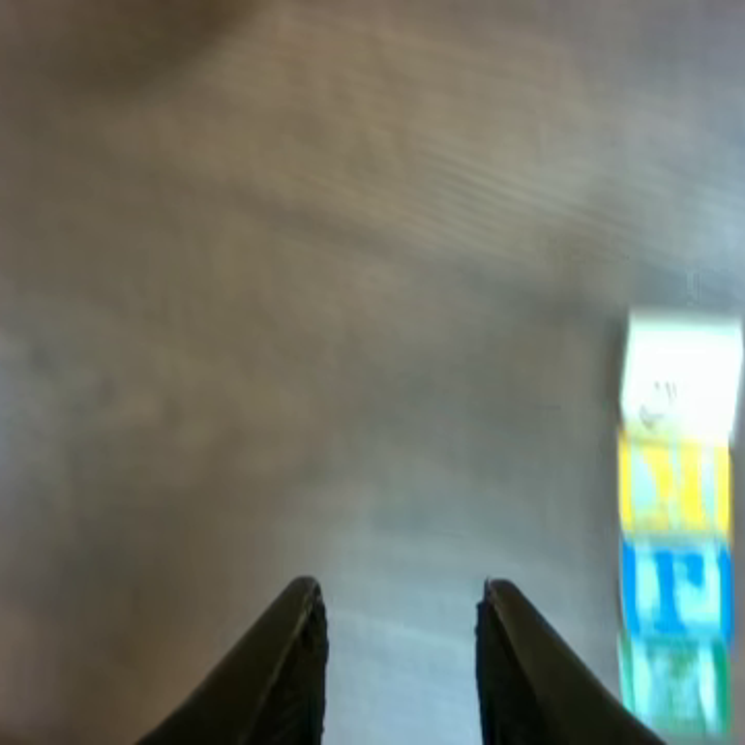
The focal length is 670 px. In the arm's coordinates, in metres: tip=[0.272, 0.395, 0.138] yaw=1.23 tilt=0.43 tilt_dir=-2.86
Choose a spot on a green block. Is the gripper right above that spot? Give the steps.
Green block: at (673, 671)
Where the gripper would land: (506, 436)
Error right in the image ≈ 0.055 m
Error up in the image ≈ -0.069 m
Image right, in the arm's axes = (cos(yaw), sin(yaw)) = (cos(1.23), sin(1.23)) = (0.334, 0.942)
Image up, in the arm's axes = (-sin(yaw), cos(yaw)) = (-0.942, 0.334)
Move = error right × image right + error up × image up = 0.055 × (0.334, 0.942) + (-0.069) × (-0.942, 0.334) = (0.083, 0.029) m
New position = tip + move = (0.272, 0.395) + (0.083, 0.029) = (0.355, 0.424) m
Distance to move = √(0.083² + 0.029²) = 0.088 m
Lined up (within 0.02 m)? 0.088 ≥ 0.02, so no
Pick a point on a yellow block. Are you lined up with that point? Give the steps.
Yellow block: at (673, 474)
Where the gripper would land: (506, 436)
Error right in the image ≈ 0.052 m
Error up in the image ≈ -0.005 m
Image right, in the arm's axes = (cos(yaw), sin(yaw)) = (cos(1.23), sin(1.23)) = (0.334, 0.942)
Image up, in the arm's axes = (-sin(yaw), cos(yaw)) = (-0.942, 0.334)
Move = error right × image right + error up × image up = 0.052 × (0.334, 0.942) + (-0.005) × (-0.942, 0.334) = (0.022, 0.047) m
New position = tip + move = (0.272, 0.395) + (0.022, 0.047) = (0.294, 0.442) m
Distance to move = √(0.022² + 0.047²) = 0.052 m
Lined up (within 0.02 m)? 0.052 ≥ 0.02, so no
